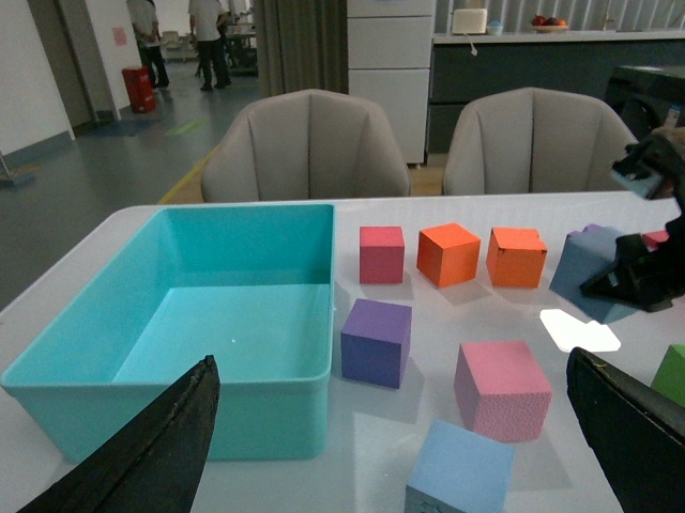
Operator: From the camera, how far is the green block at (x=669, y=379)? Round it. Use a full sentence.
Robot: Seen from the camera, the green block at (x=669, y=379) lies at a depth of 0.38 metres.
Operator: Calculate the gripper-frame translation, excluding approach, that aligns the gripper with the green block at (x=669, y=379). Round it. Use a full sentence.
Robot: The end effector points straight at the green block at (x=669, y=379) after shifting 0.29 metres right and 0.21 metres down.
